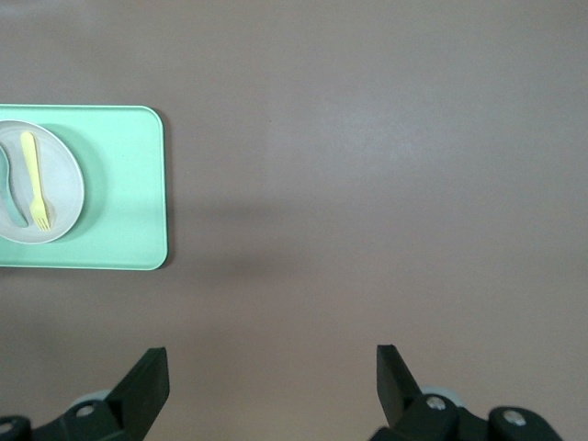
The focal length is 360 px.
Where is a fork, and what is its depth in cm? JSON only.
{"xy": [28, 141], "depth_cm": 56.0}
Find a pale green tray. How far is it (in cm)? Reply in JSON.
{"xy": [115, 141], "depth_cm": 56.6}
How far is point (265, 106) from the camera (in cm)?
55.4
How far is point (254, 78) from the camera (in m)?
0.549
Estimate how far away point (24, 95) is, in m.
0.565
